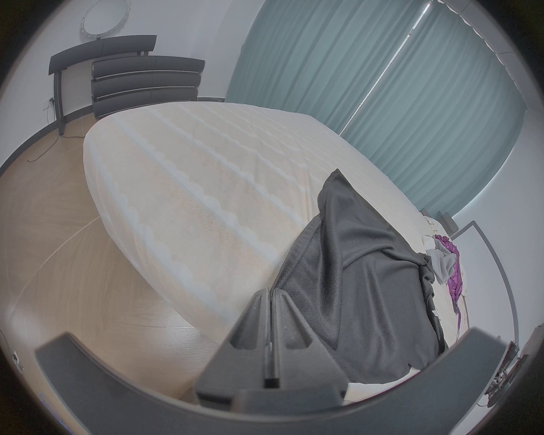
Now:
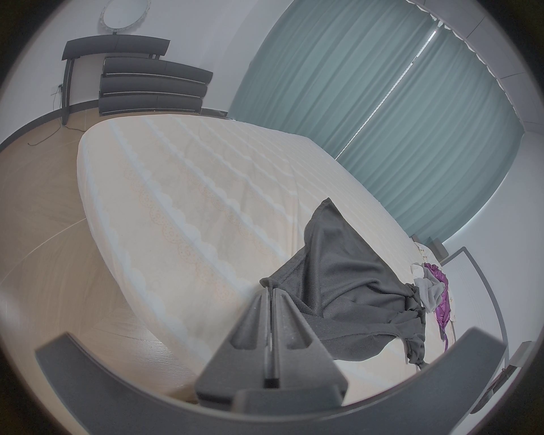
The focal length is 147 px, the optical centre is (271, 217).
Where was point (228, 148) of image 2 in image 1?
[234, 128]
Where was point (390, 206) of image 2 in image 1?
[397, 180]
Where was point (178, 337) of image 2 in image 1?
[207, 304]
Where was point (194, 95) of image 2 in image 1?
[189, 85]
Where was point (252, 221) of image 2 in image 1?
[267, 191]
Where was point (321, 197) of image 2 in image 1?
[329, 169]
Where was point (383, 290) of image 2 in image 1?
[397, 257]
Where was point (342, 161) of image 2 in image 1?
[346, 137]
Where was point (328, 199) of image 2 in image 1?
[337, 170]
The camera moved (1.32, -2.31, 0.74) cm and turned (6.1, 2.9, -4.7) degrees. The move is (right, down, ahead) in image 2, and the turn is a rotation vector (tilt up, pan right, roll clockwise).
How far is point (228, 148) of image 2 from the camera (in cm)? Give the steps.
Match in image 1: (234, 128)
Lens distortion: too large to triangulate
Depth by eye ≈ 32.5 cm
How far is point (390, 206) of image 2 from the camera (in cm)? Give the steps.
Match in image 1: (397, 180)
Lens distortion: too large to triangulate
Depth by eye ≈ 135.9 cm
